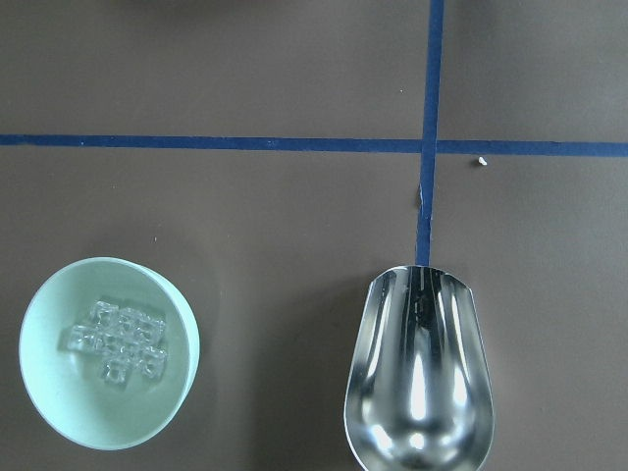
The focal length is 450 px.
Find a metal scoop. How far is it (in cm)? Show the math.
Location: (420, 382)
Edges: (350, 368), (487, 368)
Size in the image = 487 − 350 = 137 px
True size ≈ 9.3 cm
Depth = focal length × true size ÷ size in the image = 450 × 9.3 ÷ 137 = 30.5 cm
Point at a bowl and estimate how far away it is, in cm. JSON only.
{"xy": [59, 392], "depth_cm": 35.0}
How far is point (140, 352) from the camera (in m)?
0.37
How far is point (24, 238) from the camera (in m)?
0.40
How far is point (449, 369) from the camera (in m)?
0.31
